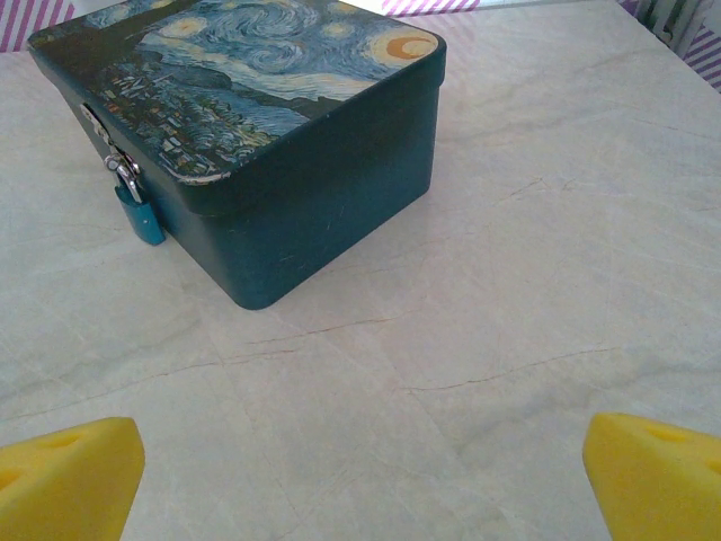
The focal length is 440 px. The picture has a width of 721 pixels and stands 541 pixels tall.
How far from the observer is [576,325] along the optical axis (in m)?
0.181

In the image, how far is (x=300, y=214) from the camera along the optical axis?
174 mm

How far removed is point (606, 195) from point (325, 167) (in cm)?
15.4

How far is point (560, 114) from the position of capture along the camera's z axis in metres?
0.278

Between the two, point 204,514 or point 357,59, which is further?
point 357,59

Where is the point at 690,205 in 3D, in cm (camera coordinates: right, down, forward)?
(16.8, -3.3, 22.0)

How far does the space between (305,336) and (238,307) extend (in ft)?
0.116

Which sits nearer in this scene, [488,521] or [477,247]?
[488,521]

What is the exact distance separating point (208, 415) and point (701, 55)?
450mm

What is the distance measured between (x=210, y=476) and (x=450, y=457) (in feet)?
0.272

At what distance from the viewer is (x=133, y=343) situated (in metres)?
0.188

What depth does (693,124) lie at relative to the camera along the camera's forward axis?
26.4 cm

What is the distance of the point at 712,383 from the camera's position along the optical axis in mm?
161

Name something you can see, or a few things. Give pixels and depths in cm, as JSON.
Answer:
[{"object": "silvery hasp", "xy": [115, 158], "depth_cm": 19.4}, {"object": "padlock", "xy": [143, 213], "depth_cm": 21.1}]

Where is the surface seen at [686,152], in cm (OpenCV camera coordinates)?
(18.7, -6.7, 24.7)

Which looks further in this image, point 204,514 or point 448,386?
point 448,386

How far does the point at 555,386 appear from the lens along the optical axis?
16.5 centimetres

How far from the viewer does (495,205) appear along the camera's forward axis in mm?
229
